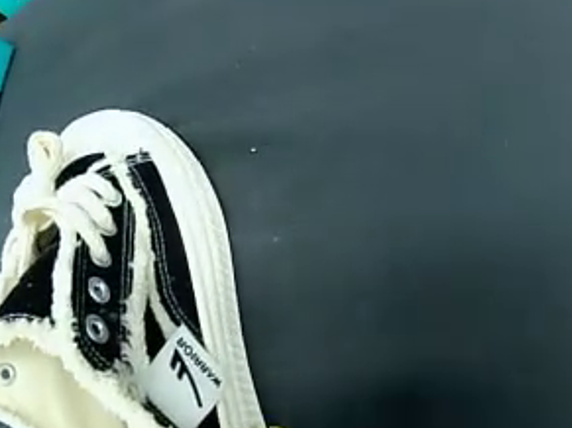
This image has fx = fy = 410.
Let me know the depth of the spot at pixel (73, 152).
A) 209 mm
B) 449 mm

A

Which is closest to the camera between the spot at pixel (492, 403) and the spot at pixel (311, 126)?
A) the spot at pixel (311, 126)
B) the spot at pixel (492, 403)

B

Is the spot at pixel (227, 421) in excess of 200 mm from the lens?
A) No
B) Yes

A

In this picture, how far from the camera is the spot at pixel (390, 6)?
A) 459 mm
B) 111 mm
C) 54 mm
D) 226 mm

D

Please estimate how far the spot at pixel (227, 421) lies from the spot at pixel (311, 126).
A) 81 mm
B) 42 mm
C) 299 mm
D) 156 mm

D

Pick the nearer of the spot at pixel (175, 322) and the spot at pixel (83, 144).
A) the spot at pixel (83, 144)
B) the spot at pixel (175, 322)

B

